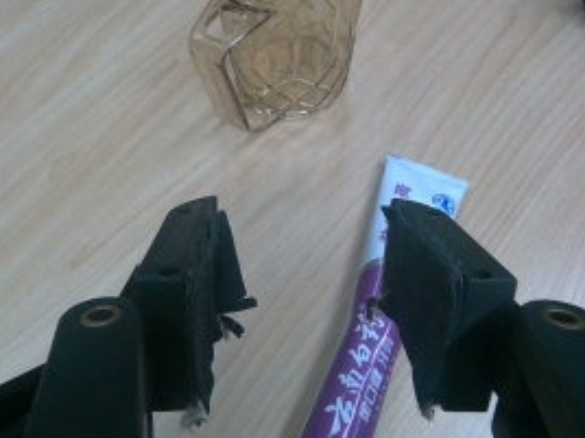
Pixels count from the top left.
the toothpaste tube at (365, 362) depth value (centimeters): 20.3
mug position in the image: (284, 44)
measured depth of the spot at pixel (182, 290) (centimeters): 7.4
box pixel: not visible
